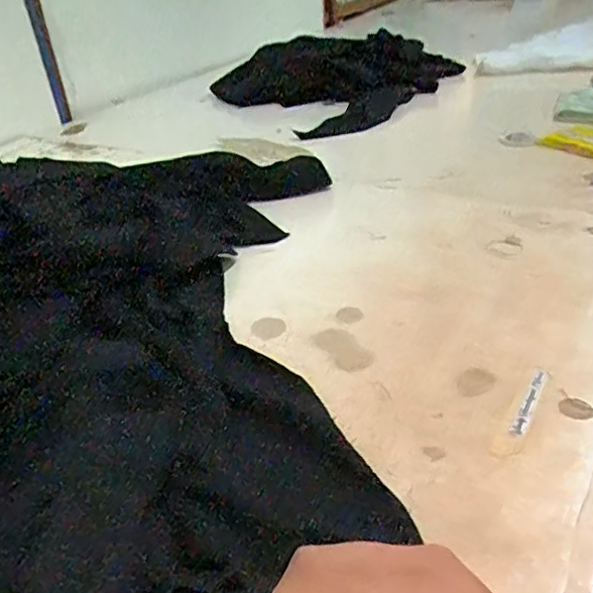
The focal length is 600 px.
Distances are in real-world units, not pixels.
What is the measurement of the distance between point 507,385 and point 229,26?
0.976 meters

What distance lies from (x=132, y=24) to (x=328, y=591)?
1.411 meters

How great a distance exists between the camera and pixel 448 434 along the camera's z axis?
0.478 m

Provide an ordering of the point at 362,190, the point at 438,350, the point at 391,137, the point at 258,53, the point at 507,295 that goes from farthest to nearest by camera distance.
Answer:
the point at 391,137
the point at 258,53
the point at 362,190
the point at 507,295
the point at 438,350

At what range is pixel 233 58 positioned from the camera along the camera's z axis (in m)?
1.261

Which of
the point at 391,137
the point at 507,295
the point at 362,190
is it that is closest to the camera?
the point at 507,295

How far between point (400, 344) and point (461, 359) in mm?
59

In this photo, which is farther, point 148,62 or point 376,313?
point 148,62

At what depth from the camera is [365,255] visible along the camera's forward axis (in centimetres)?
75.0

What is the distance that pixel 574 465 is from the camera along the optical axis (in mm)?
439

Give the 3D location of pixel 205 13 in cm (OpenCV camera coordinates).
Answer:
(-18.6, -57.5, 122.5)

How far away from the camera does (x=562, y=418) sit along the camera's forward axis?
18.88 inches

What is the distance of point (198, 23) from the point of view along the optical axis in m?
1.253

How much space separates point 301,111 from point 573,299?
2.765 ft

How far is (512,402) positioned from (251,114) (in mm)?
997

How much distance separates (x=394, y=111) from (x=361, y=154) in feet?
0.448

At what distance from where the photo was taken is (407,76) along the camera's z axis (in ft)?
3.839

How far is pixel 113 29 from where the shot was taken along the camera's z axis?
1.373 meters

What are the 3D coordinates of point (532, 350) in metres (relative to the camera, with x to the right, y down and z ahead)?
(0.217, 0.050, 0.554)

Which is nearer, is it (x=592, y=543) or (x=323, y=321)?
(x=592, y=543)

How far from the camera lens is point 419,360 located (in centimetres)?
55.5

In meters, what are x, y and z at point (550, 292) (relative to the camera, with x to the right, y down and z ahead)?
(0.265, -0.004, 0.629)

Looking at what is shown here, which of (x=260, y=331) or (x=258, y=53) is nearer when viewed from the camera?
(x=260, y=331)
